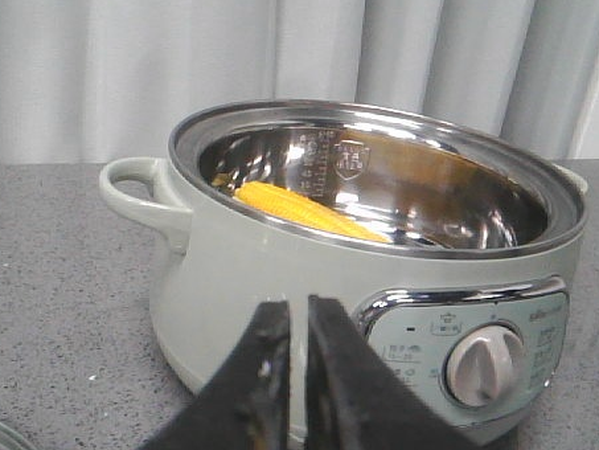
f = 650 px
* **measured depth of the point at column 11, row 286:** 46.0 cm
* **the point at column 77, row 93 observed depth:** 65.2 cm
* **Euclidean distance the point at column 476, row 383 to the point at column 11, row 286:** 32.5 cm
* **the point at column 586, row 273 compared to the point at column 284, row 221, nearer:** the point at column 284, row 221
* **distance from camera to the point at column 267, row 41:** 67.2 cm
* **the point at column 529, row 303 camera range:** 30.4 cm
* **estimated 3D distance, the point at column 529, row 303 to the point at column 77, row 93:** 50.7 cm
